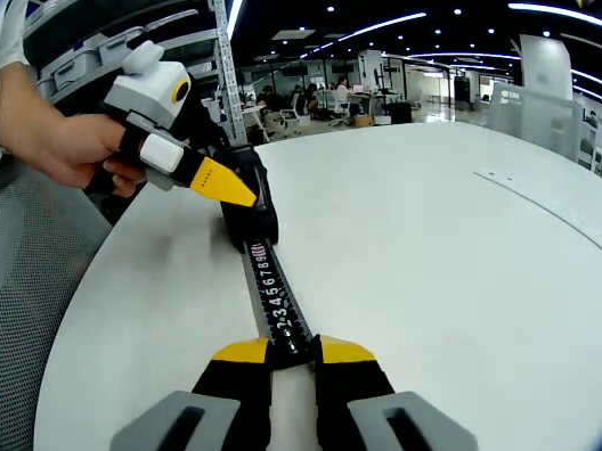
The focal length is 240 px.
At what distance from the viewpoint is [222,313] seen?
0.154 m

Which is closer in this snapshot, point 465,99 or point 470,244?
point 470,244

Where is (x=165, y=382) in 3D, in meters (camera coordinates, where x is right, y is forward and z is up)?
(-0.079, 0.106, -0.095)

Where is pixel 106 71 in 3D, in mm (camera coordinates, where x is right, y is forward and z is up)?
(-871, 654, 709)

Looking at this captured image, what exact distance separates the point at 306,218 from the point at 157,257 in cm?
16.4

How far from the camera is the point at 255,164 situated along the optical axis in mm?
199

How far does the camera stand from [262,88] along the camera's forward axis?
4.964 m

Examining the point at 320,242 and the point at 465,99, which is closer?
the point at 320,242

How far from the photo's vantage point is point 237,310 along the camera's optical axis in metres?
0.156

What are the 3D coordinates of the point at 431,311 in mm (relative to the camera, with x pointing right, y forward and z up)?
(85, 133, -55)

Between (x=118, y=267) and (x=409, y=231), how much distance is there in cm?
30.7

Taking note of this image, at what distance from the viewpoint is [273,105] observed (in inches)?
179.79

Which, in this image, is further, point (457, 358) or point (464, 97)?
point (464, 97)

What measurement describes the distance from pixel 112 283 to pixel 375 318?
24.4 centimetres

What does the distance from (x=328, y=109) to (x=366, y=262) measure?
5229 millimetres

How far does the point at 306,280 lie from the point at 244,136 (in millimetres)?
974

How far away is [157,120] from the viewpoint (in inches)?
7.35

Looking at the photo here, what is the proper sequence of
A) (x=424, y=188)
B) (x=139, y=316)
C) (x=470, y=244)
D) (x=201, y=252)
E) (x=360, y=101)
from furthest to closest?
(x=360, y=101), (x=424, y=188), (x=201, y=252), (x=470, y=244), (x=139, y=316)

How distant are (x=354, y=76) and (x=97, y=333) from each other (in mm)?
6521

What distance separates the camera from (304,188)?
12.72 inches

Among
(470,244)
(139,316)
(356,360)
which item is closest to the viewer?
(356,360)

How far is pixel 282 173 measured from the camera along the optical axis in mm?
390

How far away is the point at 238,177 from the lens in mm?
189
